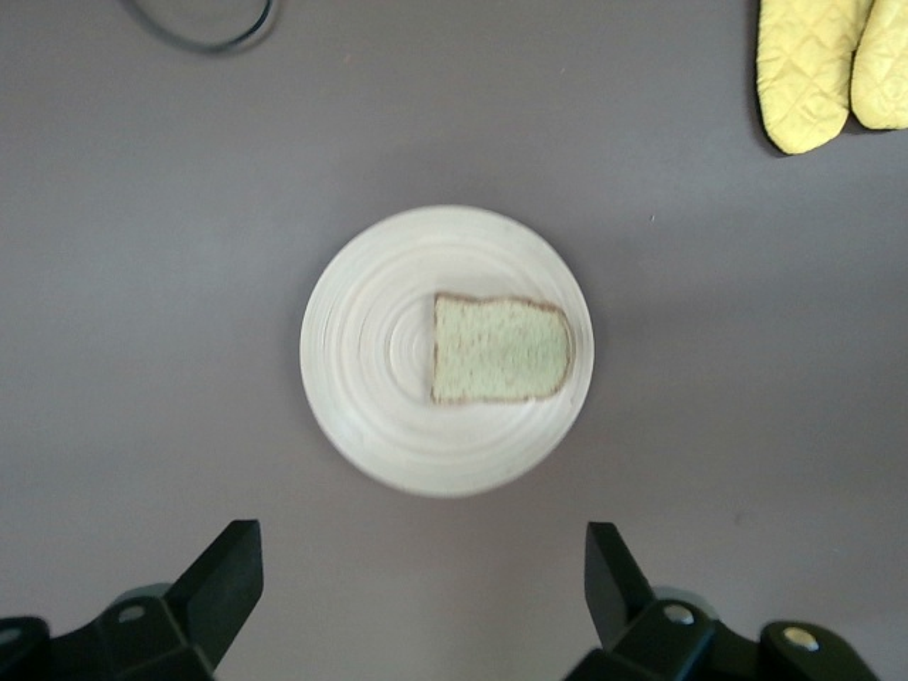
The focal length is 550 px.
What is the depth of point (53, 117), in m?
0.54
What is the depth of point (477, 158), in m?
0.58
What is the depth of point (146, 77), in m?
0.54
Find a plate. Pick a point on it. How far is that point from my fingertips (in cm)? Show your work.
Where the fingertips would meet: at (423, 554), depth: about 16.4 cm
Plate: at (366, 344), depth: about 58.9 cm
Ahead = object depth - fingertip depth = 58.9 - 16.4 = 42.5 cm
Right of the fingertips: about -8.8 cm
Down from the fingertips: about -6.5 cm
Distance = sqrt(ahead^2 + right^2 + down^2) = sqrt(42.5^2 + (-8.8)^2 + (-6.5)^2) = 43.9 cm
